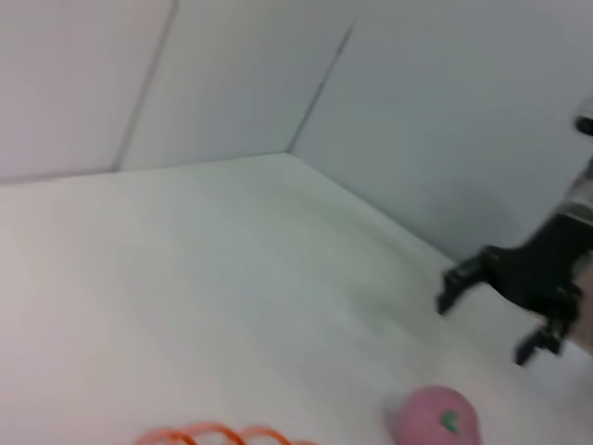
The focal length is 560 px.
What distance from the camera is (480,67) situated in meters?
0.742

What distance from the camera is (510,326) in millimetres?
710

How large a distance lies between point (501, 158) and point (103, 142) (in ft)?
1.680

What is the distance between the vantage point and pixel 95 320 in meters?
0.380

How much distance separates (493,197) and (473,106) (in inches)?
4.96

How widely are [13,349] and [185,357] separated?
108 millimetres

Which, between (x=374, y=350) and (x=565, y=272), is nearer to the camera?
(x=565, y=272)

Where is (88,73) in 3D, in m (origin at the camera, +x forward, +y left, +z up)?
(0.450, 0.159, 0.120)

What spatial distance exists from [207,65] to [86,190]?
17.3 cm

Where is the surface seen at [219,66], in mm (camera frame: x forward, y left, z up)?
(586, 74, 164)

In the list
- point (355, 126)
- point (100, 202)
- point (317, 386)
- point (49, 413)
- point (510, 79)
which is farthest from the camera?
point (355, 126)

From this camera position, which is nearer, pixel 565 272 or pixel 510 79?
pixel 565 272

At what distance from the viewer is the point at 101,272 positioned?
1.393 ft

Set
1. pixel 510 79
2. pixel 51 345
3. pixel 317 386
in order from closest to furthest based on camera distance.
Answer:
pixel 51 345 < pixel 317 386 < pixel 510 79

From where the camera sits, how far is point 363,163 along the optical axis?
0.839 meters

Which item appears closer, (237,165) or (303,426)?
(303,426)

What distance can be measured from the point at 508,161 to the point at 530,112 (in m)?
0.068

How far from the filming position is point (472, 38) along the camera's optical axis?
0.738 metres

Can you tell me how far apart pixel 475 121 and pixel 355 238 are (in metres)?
0.230

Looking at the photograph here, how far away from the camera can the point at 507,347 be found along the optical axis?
2.145ft

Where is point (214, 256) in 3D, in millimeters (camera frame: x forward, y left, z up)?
(518, 70, -29)

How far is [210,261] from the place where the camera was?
1.666ft

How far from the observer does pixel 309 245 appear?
636 millimetres
